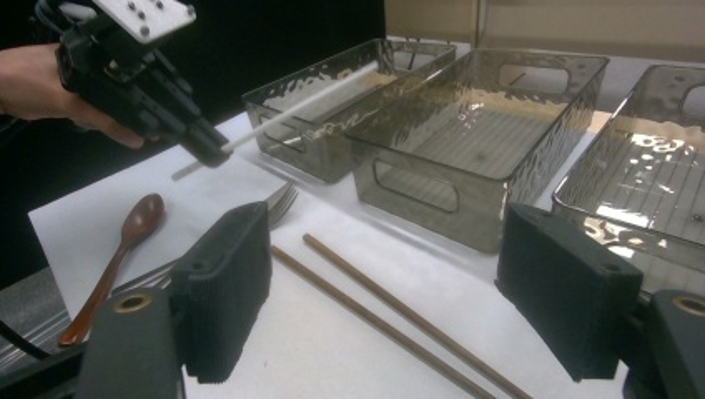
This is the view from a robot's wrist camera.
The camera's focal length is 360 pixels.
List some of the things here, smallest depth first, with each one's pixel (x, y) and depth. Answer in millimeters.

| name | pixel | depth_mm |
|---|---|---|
| clear gray plastic bin | [637, 190] | 324 |
| silver metal fork | [280, 201] | 386 |
| brown wooden spoon | [148, 213] | 389 |
| clear gray plastic bin | [489, 130] | 441 |
| clear gray plastic bin | [303, 117] | 531 |

